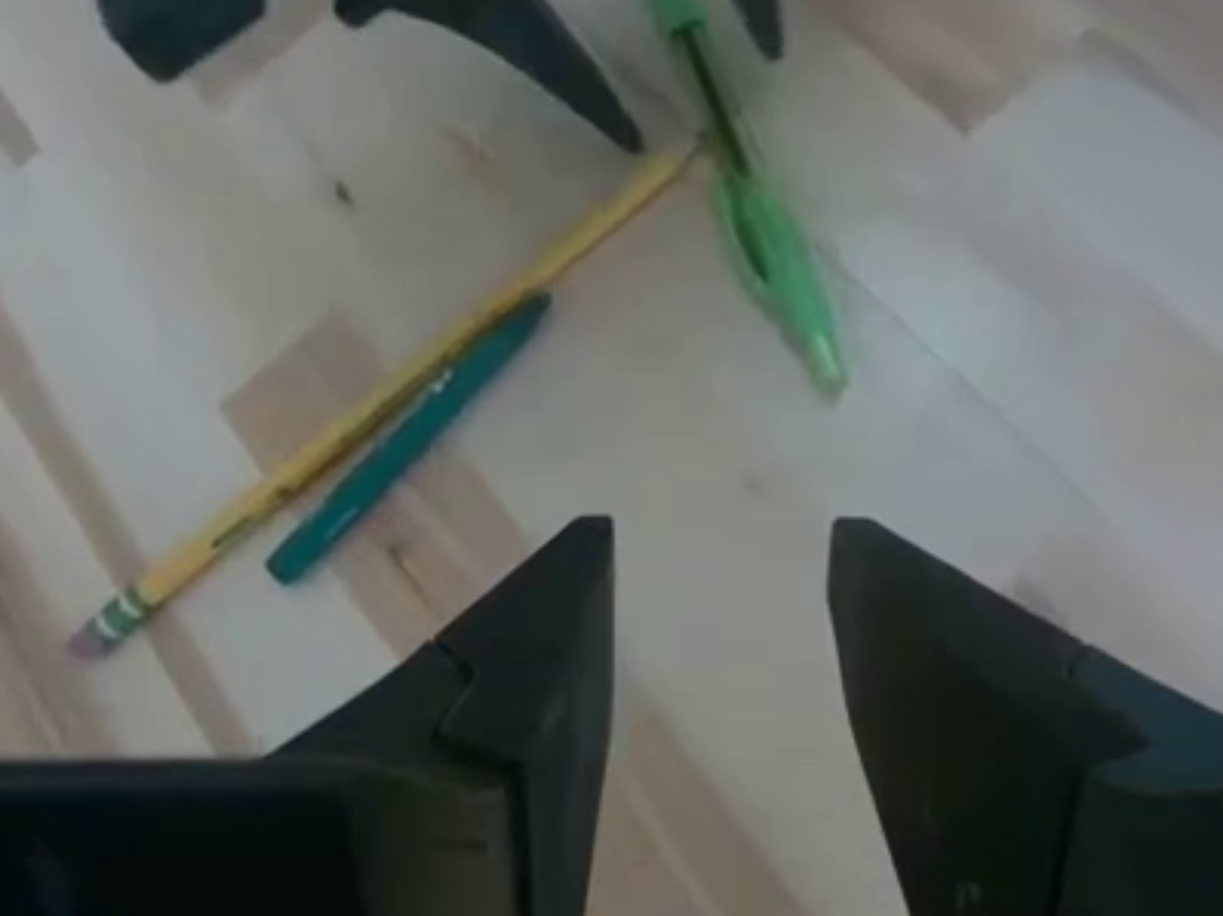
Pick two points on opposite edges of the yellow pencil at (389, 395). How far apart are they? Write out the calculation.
Physical size ≈ 18.9 cm
Opposite edges: (75, 654), (688, 150)
Size in pixels = √((688 - 75)² + (654 - 150)²) = 794 px
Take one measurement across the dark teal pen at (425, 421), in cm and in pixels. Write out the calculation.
Physical size ≈ 9.0 cm
Opposite edges: (275, 576), (547, 296)
Size in pixels = √((547 - 275)² + (576 - 296)²) = 390 px
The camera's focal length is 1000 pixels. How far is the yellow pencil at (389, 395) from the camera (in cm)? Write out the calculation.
Depth = focal length × physical size / size in pixels = 1000 × 18.9 / 794 = 23.8 cm
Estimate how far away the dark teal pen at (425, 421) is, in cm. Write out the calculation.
Depth = focal length × physical size / size in pixels = 1000 × 9.0 / 390 = 23.1 cm
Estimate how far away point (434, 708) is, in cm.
6.5
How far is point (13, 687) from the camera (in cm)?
23.3
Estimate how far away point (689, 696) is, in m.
0.209
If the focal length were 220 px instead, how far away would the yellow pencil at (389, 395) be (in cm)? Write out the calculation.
Depth = focal length × physical size / size in pixels = 220 × 18.9 / 794 = 5.2 cm
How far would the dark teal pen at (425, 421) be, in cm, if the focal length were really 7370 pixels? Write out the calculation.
Depth = focal length × physical size / size in pixels = 7370 × 9.0 / 390 = 170.1 cm
